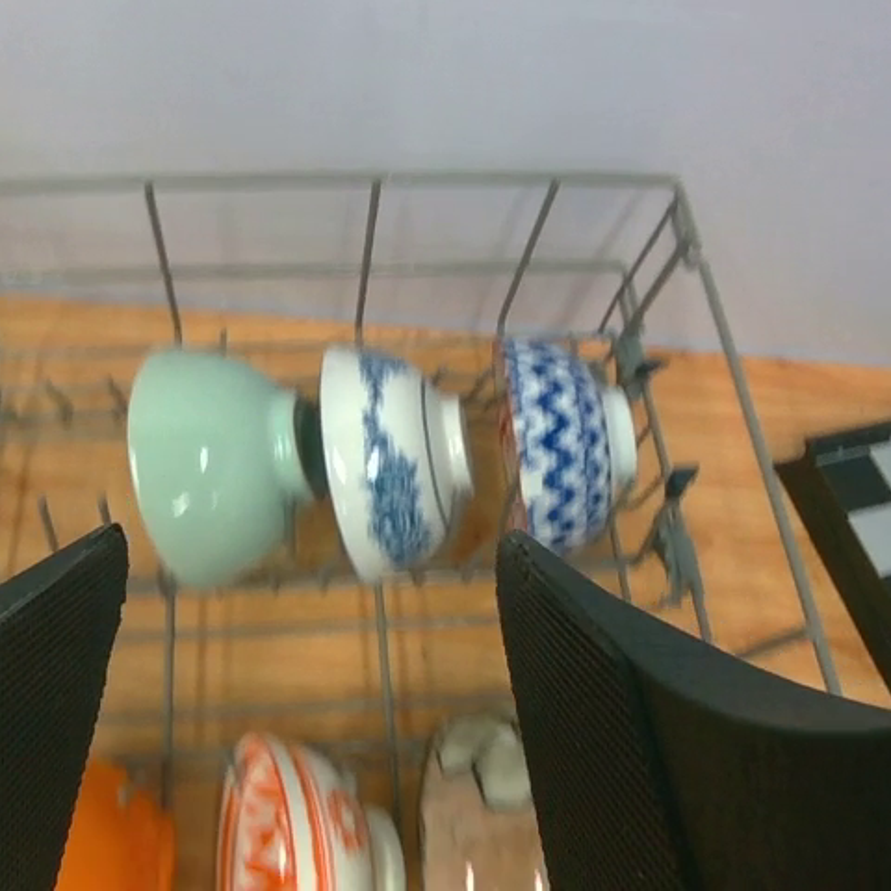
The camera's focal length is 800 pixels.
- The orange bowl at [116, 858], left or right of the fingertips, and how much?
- 3.1 inches left
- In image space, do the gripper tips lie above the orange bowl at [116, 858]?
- yes
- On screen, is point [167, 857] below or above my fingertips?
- below
